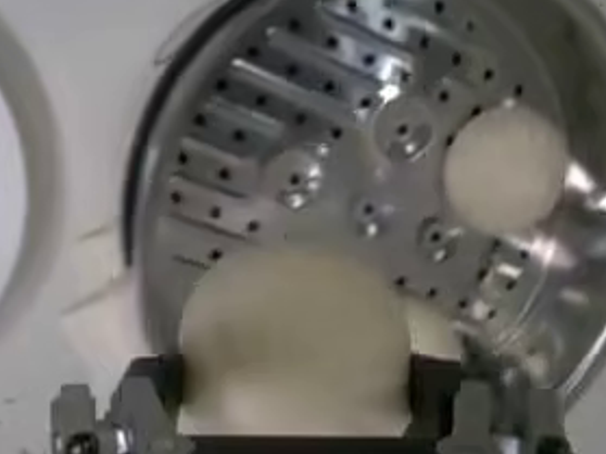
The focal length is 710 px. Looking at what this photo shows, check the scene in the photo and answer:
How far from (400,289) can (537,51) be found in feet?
0.552

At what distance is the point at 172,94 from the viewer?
0.360 metres

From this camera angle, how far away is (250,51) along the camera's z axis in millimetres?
388

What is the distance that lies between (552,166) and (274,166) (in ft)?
0.526

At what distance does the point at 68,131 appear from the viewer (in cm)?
51.0

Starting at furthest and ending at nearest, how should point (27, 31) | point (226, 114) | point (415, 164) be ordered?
point (27, 31) → point (415, 164) → point (226, 114)

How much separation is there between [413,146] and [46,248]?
0.284 metres

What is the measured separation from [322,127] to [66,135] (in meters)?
0.209

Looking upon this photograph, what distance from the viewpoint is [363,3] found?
1.317ft

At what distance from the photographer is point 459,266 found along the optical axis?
0.464m

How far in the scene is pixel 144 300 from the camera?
1.119 ft

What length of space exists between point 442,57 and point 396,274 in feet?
0.445

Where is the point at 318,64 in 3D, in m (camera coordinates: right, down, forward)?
(0.008, -0.093, 0.403)

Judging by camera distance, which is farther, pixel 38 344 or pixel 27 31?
pixel 38 344

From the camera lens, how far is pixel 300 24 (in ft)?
1.290

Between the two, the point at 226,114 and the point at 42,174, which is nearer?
the point at 226,114

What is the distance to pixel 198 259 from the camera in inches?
16.29

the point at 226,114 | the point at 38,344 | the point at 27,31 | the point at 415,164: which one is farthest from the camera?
the point at 38,344

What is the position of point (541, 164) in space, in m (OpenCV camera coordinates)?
(0.136, -0.036, 0.414)

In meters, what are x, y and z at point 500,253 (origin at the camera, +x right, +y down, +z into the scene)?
(0.127, 0.016, 0.470)

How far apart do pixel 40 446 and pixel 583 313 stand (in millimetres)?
419

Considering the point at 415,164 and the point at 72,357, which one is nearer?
the point at 415,164

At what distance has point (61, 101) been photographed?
1.651ft
